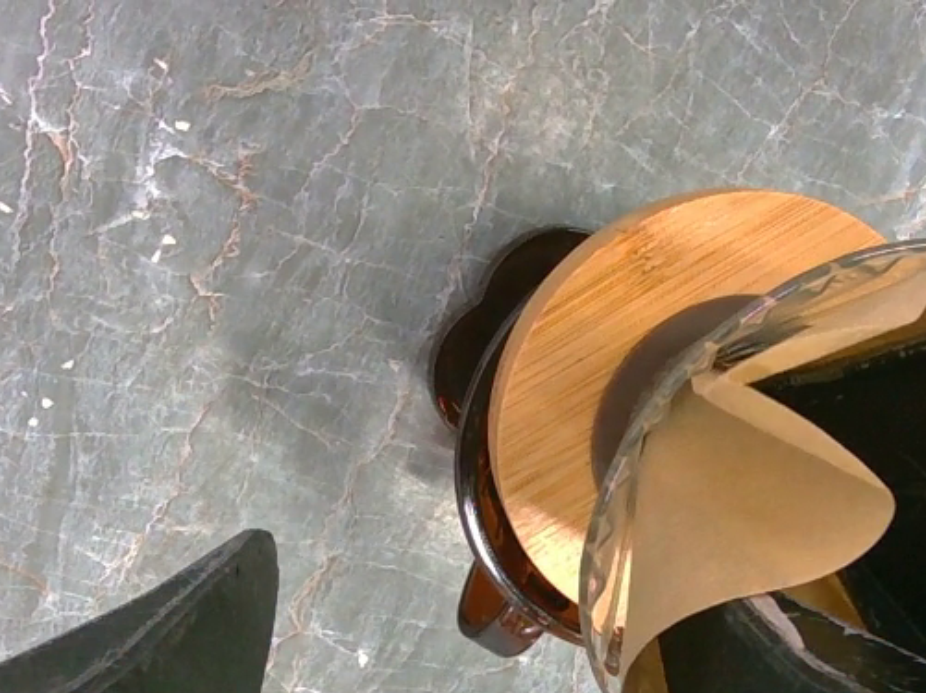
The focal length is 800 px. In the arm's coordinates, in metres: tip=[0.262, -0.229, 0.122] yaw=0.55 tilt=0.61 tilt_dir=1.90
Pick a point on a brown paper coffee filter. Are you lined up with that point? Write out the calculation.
Brown paper coffee filter: pixel (766, 507)
Spot straight below the gripper: (410, 406)
Gap right in the image ~ 0.036 m
Gap up in the image ~ 0.022 m, after correcting for the viewing angle (in raw pixels, the point is below the landing spot)
Image right, in the arm's axes = (cos(yaw), sin(yaw)) = (cos(0.55), sin(0.55)) = (0.853, 0.523)
Image up, in the arm's axes = (-sin(yaw), cos(yaw)) = (-0.523, 0.853)
Move = gap right * image right + gap up * image up = 0.036 * (0.853, 0.523) + 0.022 * (-0.523, 0.853) = (0.019, 0.038) m
New position = tip + move = (0.262, -0.229) + (0.019, 0.038) = (0.281, -0.191) m
Distance to move = sqrt(0.019**2 + 0.038**2) = 0.042 m
Lined up (within 0.02 m)? 0.042 >= 0.02, so no
